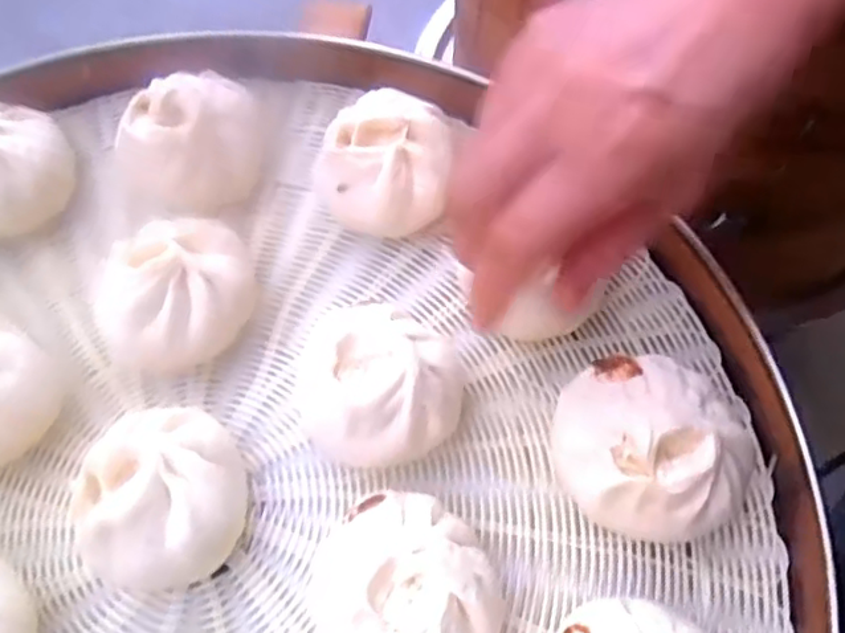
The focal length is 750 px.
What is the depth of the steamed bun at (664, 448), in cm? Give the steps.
Endpoints: (550, 448), (755, 448)
Physical size ~ 8.0 cm
Size in the image = 755 - 550 = 205 px
Distance from the camera = focal length * physical size / size in the image = 750 * 8.0 / 205 = 29.3 cm
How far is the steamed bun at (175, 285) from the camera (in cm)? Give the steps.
Endpoints: (94, 294), (258, 294)
Physical size ~ 7.2 cm
Size in the image = 258 - 94 = 164 px
Distance from the camera = focal length * physical size / size in the image = 750 * 7.2 / 164 = 32.9 cm
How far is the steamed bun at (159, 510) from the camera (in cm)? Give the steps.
Endpoints: (159, 407), (159, 591)
Physical size ~ 7.1 cm
Size in the image = 591 - 407 = 184 px
Distance from the camera = focal length * physical size / size in the image = 750 * 7.1 / 184 = 28.9 cm
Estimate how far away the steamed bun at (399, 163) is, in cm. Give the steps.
Endpoints: (404, 92), (361, 233)
Physical size ~ 7.1 cm
Size in the image = sqrt((404 - 361)**2 + (233 - 92)**2) = 147 px
Distance from the camera = focal length * physical size / size in the image = 750 * 7.1 / 147 = 36.2 cm
